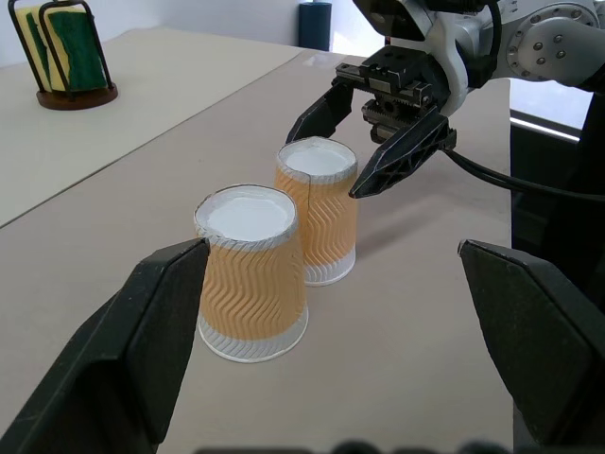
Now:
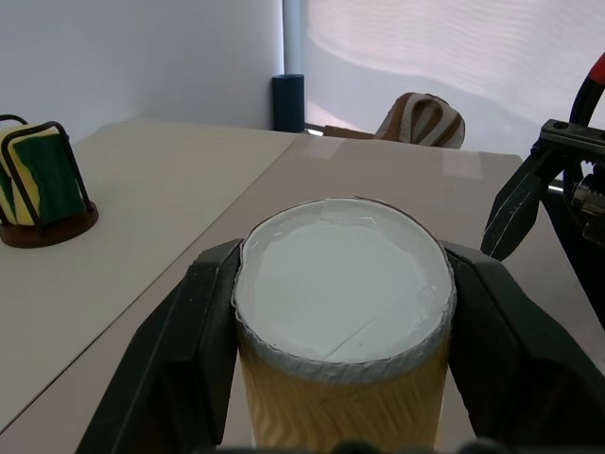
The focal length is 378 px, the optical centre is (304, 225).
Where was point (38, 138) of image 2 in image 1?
[68, 13]
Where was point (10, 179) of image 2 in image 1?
[46, 47]
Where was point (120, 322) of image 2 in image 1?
[126, 158]
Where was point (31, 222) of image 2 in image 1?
[63, 88]
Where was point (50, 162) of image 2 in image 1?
[78, 37]
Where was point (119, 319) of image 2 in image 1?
[126, 156]
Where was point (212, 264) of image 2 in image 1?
on the gripper
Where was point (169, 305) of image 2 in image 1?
on the gripper
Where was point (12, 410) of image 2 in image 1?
[46, 196]
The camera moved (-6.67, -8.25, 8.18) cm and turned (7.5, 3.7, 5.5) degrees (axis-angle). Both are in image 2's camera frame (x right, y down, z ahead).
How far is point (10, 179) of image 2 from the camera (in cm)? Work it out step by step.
Match in image 1: (46, 47)
Lens distortion: too large to triangulate
Estimated depth ≈ 39.7 cm
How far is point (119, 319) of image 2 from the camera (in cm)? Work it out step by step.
Match in image 1: (126, 156)
Lens distortion: small
Corrected for the turn = (126, 156) rotated by (-7.5, -3.7, -5.5) degrees = (94, 224)
Shift in y = 224 - 319 = -95 px
Pixels from centre = 224 - 225 = -1 px
Depth = (focal length × move down - pixels from centre × move ahead) / shift = (378 × (-8.25) - (-1) × 8.18) / (-95) = (-3118.5 - (-8.18)) / (-95) = -3110.32 / (-95) = 32.7 cm
